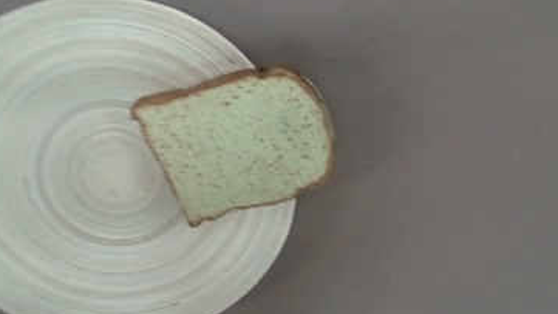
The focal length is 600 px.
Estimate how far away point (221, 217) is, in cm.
52.6
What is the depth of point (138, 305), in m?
0.547
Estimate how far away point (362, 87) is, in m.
0.512
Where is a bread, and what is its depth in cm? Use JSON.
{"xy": [243, 138], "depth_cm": 46.4}
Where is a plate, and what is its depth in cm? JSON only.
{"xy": [51, 211], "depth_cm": 51.5}
